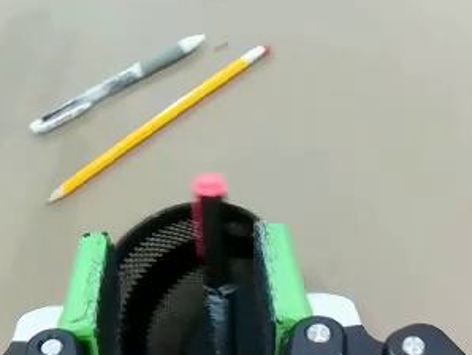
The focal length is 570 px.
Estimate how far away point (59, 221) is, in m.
0.371
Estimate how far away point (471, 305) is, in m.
0.248
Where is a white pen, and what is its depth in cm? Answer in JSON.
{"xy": [125, 78], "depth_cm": 41.4}
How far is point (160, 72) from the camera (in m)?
0.416
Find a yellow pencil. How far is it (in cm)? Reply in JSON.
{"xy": [232, 70], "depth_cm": 38.2}
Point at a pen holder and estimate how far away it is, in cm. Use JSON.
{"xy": [154, 339], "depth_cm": 24.1}
